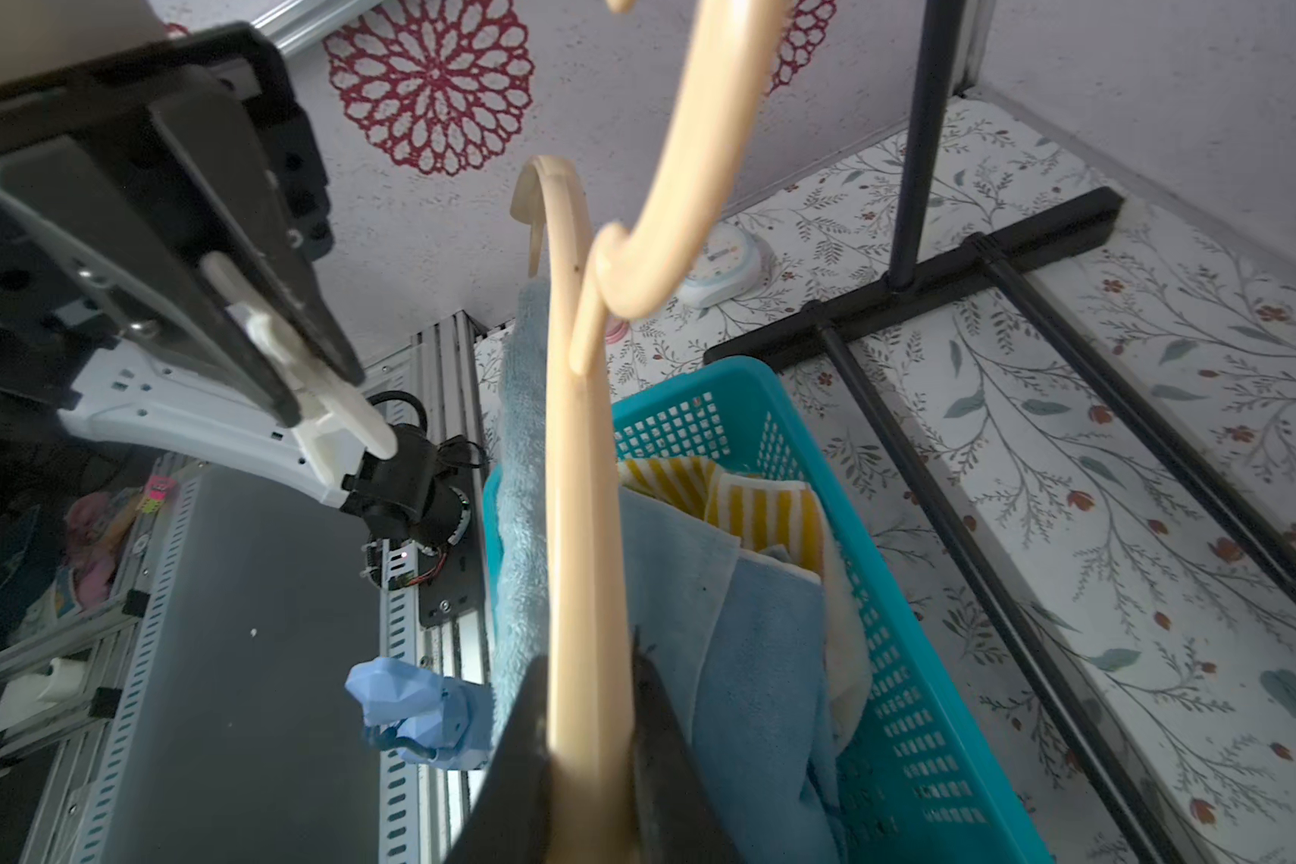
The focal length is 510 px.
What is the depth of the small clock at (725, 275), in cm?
57.8
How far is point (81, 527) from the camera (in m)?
1.21
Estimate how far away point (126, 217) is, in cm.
12.3
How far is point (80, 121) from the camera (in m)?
0.12
